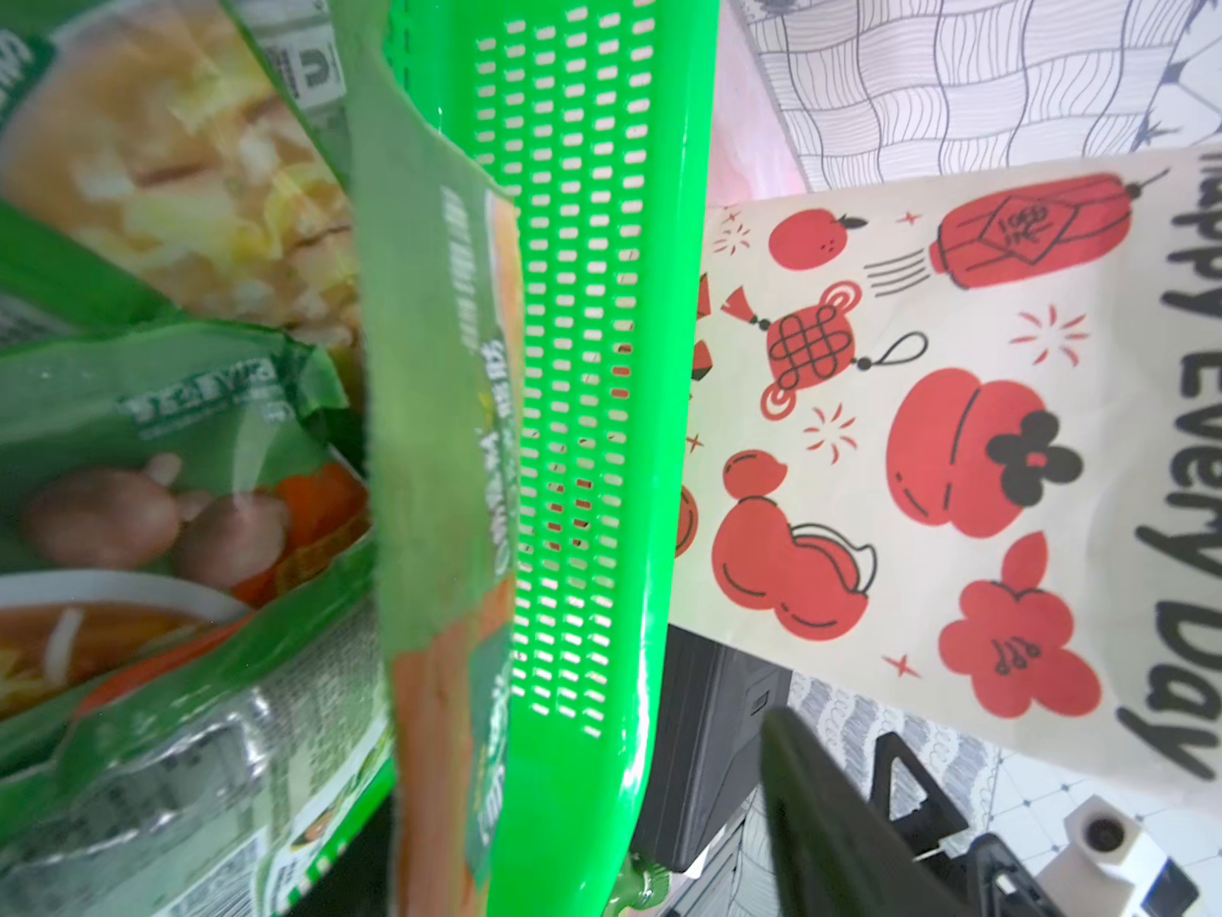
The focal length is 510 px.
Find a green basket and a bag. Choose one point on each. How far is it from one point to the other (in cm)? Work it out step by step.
Green basket: at (566, 90), depth ≈ 17.5 cm
Bag: at (1004, 498), depth ≈ 17.3 cm
Offset across the image ≈ 19.7 cm
Depth offset = 17.5 - 17.3 = 0.2 cm
Distance = sqrt(offset across the image^2 + depth offset^2) = sqrt(19.7^2 + 0.2^2) = 19.7 cm
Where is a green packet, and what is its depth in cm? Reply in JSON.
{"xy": [21, 288], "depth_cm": 7.6}
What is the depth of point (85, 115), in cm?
7.6
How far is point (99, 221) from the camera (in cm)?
8.1
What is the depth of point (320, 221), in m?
0.108
